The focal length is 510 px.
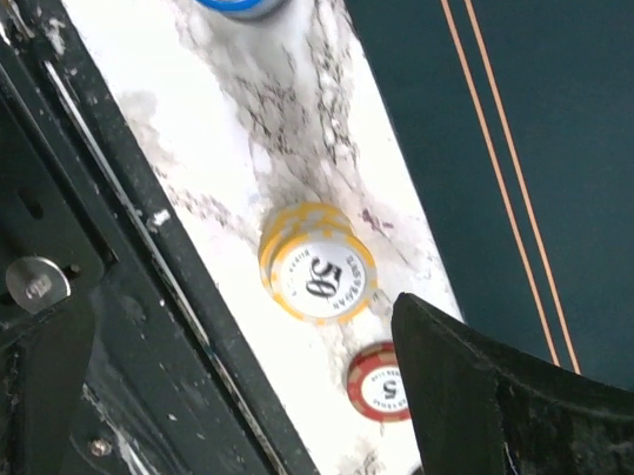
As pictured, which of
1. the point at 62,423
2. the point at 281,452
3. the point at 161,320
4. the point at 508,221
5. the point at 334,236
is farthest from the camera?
the point at 281,452

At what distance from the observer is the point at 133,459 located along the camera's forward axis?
0.265 m

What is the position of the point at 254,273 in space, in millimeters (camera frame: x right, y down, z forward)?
(-28, 16, 226)

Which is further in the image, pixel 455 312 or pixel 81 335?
pixel 455 312

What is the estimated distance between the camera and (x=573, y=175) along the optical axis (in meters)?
0.208

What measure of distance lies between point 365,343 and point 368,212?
0.065m

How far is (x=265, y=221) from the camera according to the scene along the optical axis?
216 millimetres

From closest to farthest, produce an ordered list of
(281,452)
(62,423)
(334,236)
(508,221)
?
(62,423) < (334,236) < (508,221) < (281,452)

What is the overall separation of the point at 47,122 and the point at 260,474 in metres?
0.207

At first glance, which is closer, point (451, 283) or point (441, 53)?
point (441, 53)

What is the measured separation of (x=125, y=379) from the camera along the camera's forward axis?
0.818ft

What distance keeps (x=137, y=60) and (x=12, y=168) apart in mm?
70

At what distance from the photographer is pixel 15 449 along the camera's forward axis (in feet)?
0.312

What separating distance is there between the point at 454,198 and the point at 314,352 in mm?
95

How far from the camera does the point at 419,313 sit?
12.7 cm

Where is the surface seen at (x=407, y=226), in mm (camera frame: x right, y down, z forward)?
(37, -5, 217)

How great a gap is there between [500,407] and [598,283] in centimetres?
16.6

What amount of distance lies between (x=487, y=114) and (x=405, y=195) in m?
0.043

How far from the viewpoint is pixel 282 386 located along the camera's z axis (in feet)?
0.820

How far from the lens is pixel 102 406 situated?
0.830ft

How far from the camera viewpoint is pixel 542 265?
223mm

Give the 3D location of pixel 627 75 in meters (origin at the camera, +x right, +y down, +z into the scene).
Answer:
(0.110, -0.058, 0.194)

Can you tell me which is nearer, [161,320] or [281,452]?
[161,320]
